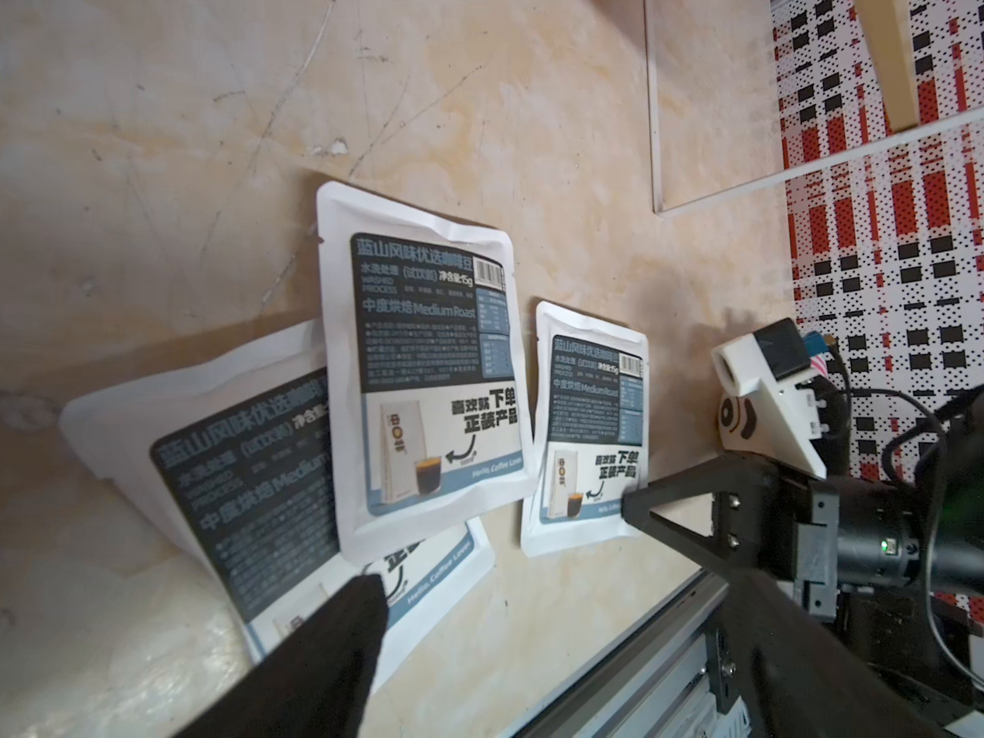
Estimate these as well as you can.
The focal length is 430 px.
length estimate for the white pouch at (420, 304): 4.8 in.
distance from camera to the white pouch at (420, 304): 6.6 in.
